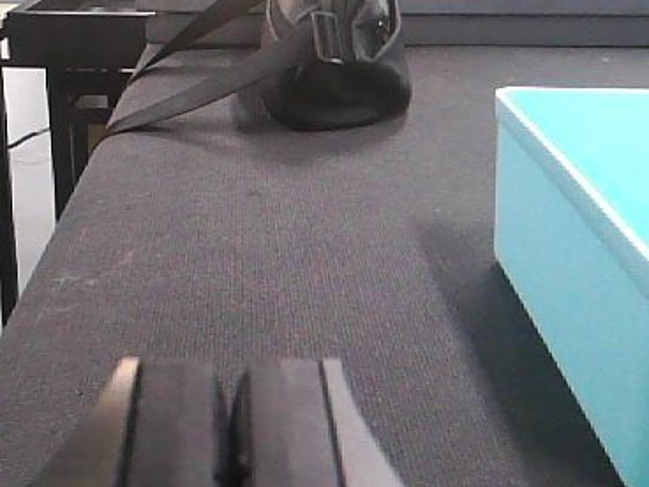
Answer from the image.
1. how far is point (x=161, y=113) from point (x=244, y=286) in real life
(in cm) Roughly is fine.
Between point (x=244, y=286) and point (x=161, y=113), the distance is 33 centimetres.
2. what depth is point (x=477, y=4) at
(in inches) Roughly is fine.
The camera sees point (x=477, y=4) at a depth of 42 inches.
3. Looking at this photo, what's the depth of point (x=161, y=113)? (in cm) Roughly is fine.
Point (x=161, y=113) lies at roughly 77 centimetres from the camera.
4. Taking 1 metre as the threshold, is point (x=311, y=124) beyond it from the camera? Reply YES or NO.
NO
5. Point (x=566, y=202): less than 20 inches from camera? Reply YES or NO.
YES
